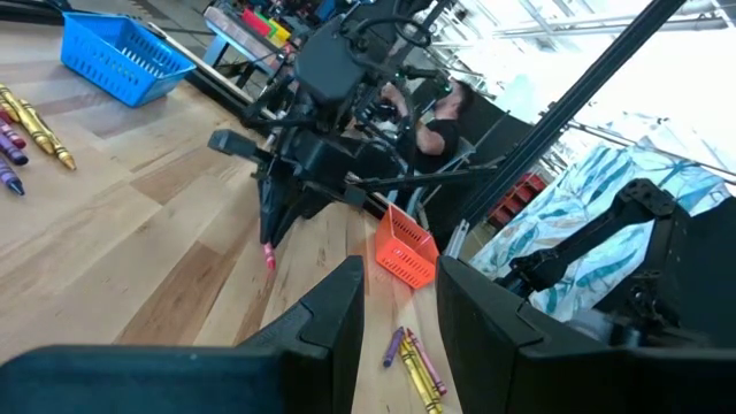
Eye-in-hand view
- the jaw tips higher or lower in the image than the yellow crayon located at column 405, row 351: Higher
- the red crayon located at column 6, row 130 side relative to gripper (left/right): Left
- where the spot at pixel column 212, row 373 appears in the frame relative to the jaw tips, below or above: Below
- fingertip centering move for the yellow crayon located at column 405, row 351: Right by 3 cm, then down by 26 cm
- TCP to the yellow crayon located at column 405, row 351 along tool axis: 27 cm
